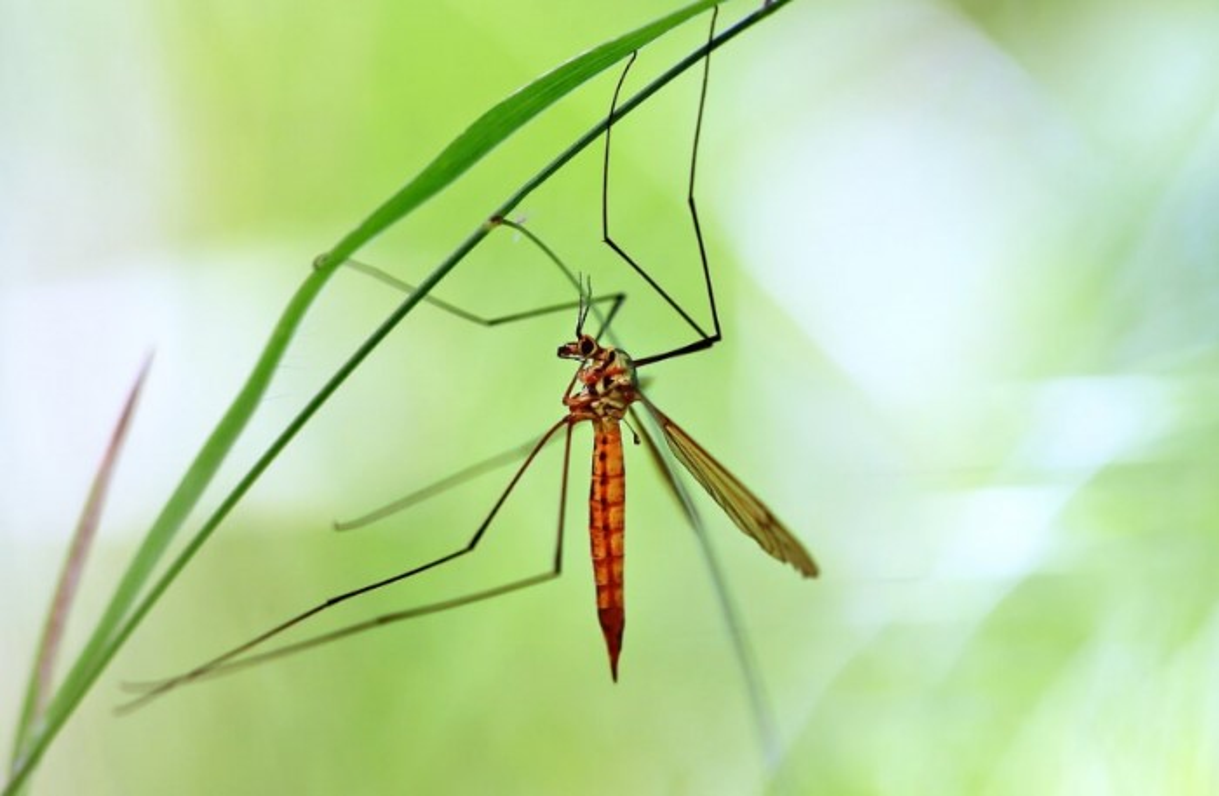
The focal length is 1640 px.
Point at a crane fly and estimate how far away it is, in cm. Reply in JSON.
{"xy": [606, 495], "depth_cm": 8.9}
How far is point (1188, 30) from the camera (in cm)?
11.6
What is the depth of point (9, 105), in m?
0.116
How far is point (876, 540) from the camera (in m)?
0.115
